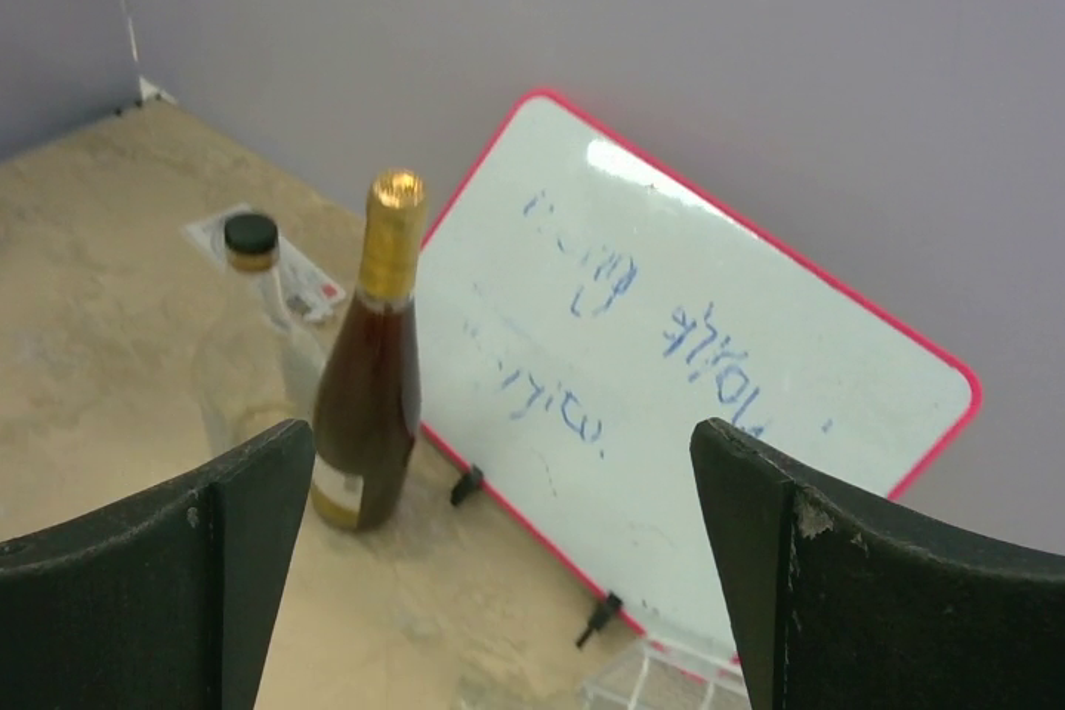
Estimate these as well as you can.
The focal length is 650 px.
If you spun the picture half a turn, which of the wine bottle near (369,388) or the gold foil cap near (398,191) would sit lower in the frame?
The gold foil cap
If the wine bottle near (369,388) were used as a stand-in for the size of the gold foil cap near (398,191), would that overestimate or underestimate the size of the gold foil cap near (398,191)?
Overestimate
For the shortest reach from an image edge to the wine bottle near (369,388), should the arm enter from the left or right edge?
Left
